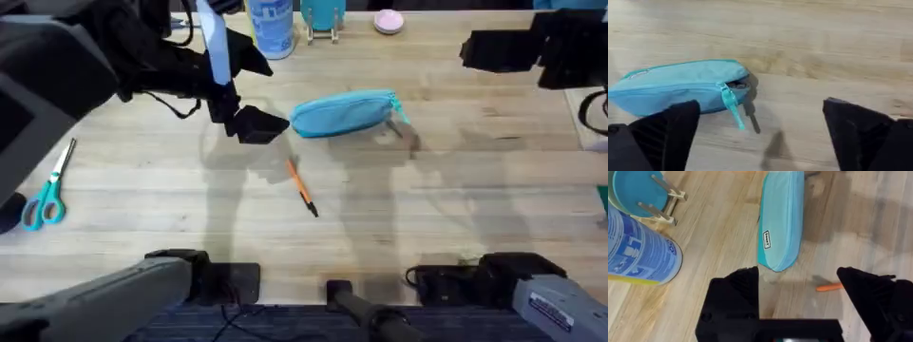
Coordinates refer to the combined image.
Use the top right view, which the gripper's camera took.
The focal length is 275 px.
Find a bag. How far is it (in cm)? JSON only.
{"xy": [678, 88], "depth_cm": 38.9}
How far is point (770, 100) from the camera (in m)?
0.460
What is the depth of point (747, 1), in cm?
52.1
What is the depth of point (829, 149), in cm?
42.3
